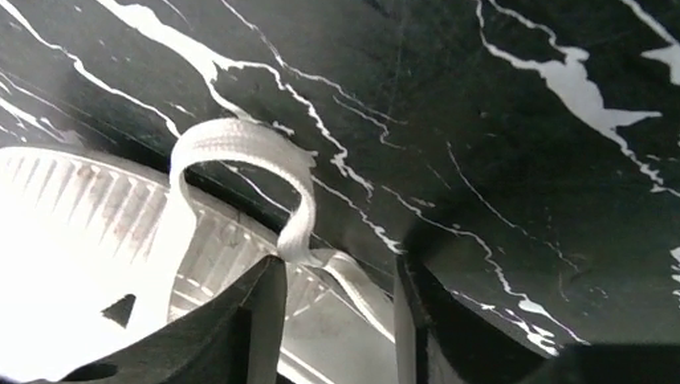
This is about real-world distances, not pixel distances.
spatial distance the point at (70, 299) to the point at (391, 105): 113 mm
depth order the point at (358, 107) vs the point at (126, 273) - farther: the point at (126, 273)
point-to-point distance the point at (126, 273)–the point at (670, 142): 127 mm
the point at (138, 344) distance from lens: 89 mm
